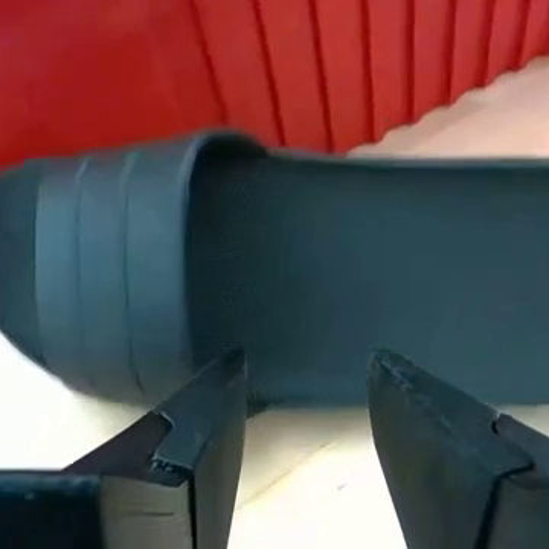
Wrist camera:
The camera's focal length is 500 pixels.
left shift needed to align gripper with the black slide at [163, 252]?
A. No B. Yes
B
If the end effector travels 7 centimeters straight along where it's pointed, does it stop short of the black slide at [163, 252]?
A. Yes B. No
B
